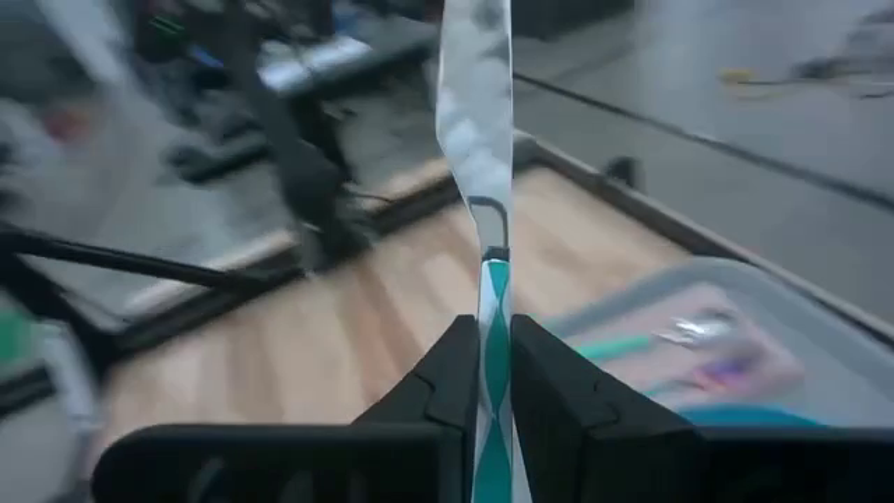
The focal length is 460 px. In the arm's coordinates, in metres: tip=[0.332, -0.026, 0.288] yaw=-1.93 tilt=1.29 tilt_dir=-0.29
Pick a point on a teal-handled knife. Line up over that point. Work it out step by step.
Teal-handled knife: pixel (472, 116)
Going straight down, the gripper lands at: (493, 331)
Gap right in the image ≈ 0.005 m (measured in the arm's xy plane; from this camera angle, the point appears left of the landing spot)
Gap up in the image ≈ 0.035 m
Image right, in the arm's axes = (cos(yaw), sin(yaw)) = (cos(-1.93), sin(-1.93)) = (-0.352, -0.936)
Image up, in the arm's axes = (-sin(yaw), cos(yaw)) = (0.936, -0.352)
Move = gap right · image right + gap up · image up = 0.005 · (-0.352, -0.936) + 0.035 · (0.936, -0.352) = (0.031, -0.017) m
New position = tip + move = (0.332, -0.026) + (0.031, -0.017) = (0.363, -0.043) m
Length of the move = √(0.031² + (-0.017)²) = 0.035 m
Lined up before the move (within 0.02 m)? 0.035 ≥ 0.02, so no
